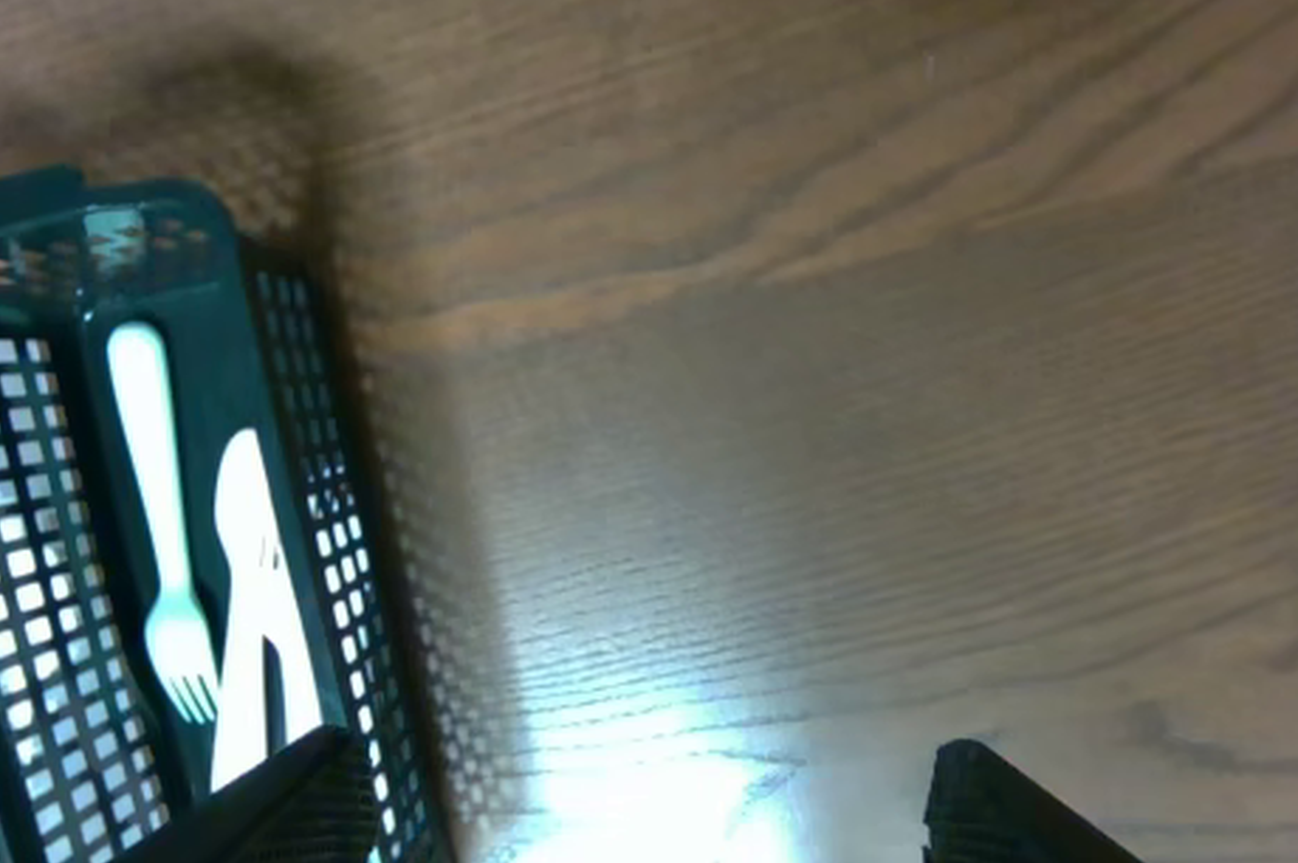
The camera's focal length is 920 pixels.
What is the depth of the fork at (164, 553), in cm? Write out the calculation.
True size ≈ 15.5 cm
Edge pixels: (128, 326), (192, 721)
Size in the image = √((192 − 128)² + (721 − 326)²) = 400 px
Distance from the camera = focal length × true size ÷ size in the image = 920 × 15.5 ÷ 400 = 35.6 cm
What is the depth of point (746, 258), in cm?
32.8
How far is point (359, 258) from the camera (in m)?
0.343
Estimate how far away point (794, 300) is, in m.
0.329
